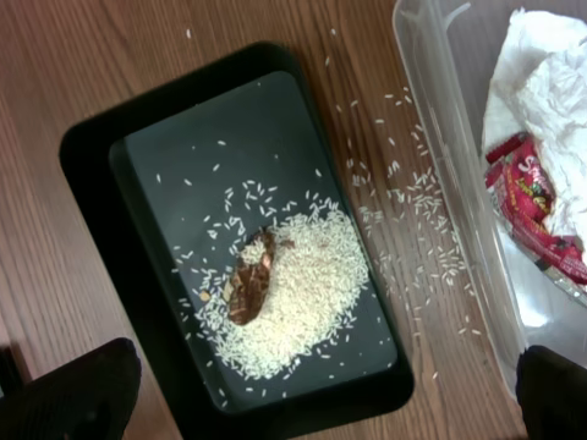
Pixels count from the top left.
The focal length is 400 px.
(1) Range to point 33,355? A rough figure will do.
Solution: 15 in, roughly.
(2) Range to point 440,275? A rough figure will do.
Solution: 12 in, roughly.
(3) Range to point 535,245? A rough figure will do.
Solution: 10 in, roughly.
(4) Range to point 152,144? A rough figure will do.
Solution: 13 in, roughly.
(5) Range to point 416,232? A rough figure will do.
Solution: 12 in, roughly.
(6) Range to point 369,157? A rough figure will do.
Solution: 11 in, roughly.
